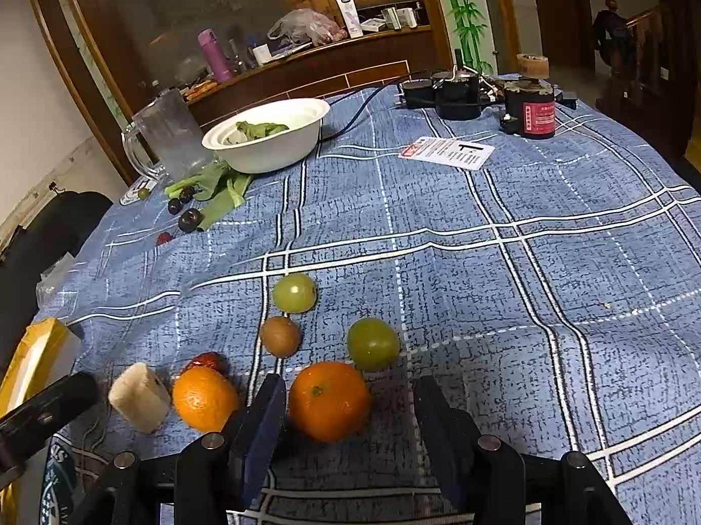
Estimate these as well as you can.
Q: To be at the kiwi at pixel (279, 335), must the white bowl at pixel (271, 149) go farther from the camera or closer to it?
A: Closer.
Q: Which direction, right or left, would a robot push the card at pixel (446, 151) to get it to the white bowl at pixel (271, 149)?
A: Left.
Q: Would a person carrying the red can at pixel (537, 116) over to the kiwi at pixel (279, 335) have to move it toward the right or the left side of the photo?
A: Left.
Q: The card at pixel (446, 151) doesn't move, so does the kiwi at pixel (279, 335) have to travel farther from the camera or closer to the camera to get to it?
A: Farther.
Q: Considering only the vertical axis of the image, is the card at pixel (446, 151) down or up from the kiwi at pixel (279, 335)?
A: Up.
